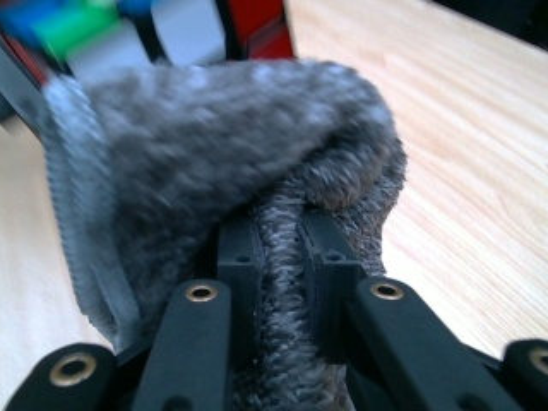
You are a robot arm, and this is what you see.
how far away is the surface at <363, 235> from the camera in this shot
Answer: 10.8 centimetres.
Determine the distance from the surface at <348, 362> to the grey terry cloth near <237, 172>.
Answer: 4.6 centimetres.
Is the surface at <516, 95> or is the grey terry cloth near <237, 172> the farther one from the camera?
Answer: The surface at <516, 95>.
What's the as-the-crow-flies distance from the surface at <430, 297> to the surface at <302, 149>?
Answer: 15.7 centimetres.
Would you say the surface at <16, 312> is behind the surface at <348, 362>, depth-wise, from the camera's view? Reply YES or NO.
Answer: YES.
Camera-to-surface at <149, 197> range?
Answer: 7.7 centimetres.
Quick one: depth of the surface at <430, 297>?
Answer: 21.1 centimetres.
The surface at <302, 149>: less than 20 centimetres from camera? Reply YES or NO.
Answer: YES.
